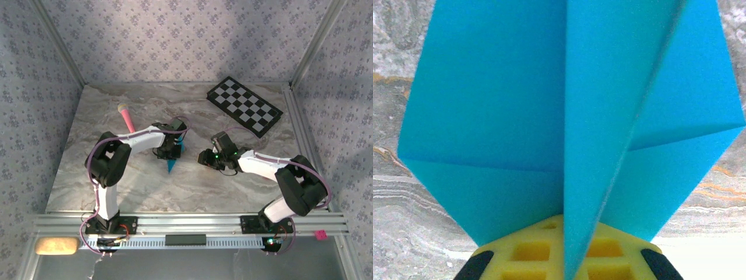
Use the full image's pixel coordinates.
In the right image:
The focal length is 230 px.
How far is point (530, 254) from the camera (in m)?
0.070
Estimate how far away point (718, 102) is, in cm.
6.0
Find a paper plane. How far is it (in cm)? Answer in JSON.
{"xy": [489, 105], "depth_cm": 6.1}
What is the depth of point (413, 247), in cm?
9.6
